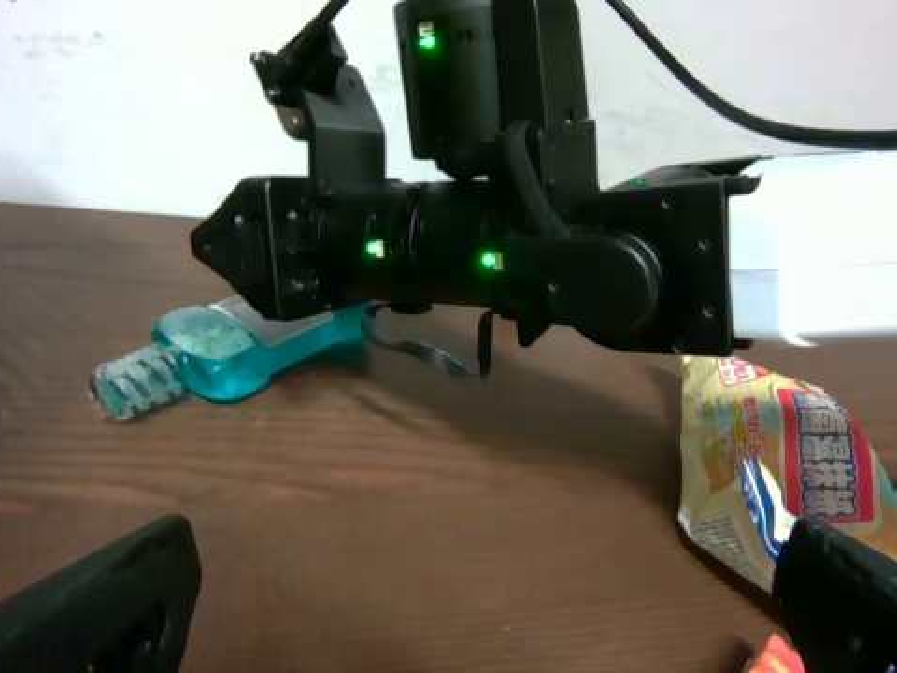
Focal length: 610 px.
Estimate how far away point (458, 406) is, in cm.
40.1
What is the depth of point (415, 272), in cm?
26.7
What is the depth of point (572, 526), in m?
0.332
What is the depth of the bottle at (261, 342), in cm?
36.3
